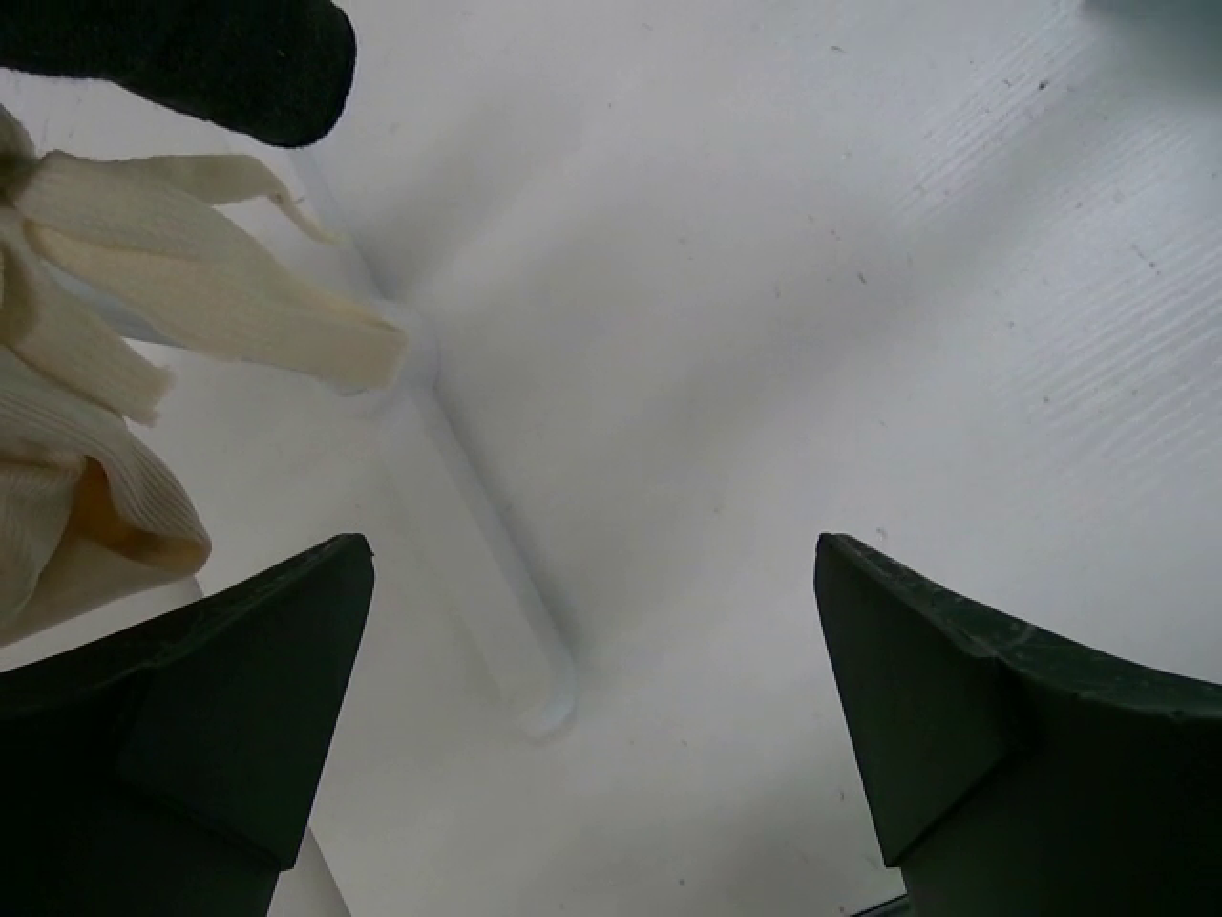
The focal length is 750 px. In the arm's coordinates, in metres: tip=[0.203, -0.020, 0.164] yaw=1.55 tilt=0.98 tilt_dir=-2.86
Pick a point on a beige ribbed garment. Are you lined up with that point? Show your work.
Beige ribbed garment: at (100, 526)
Spot straight below the gripper: (761, 517)
Offset right in the picture ≈ -0.060 m
Offset up in the picture ≈ 0.007 m
Picture right, in the arm's axes = (cos(yaw), sin(yaw)) = (cos(1.55), sin(1.55)) = (0.021, 1.000)
Picture up, in the arm's axes = (-sin(yaw), cos(yaw)) = (-1.000, 0.021)
Move = offset right × picture right + offset up × picture up = -0.060 × (0.021, 1.000) + 0.007 × (-1.000, 0.021) = (-0.008, -0.060) m
Goal = tip + move = (0.203, -0.020) + (-0.008, -0.060) = (0.195, -0.080) m
Length of the move = √((-0.008)² + (-0.060)²) = 0.061 m
Lined up (within 0.02 m)? 0.061 ≥ 0.02, so no
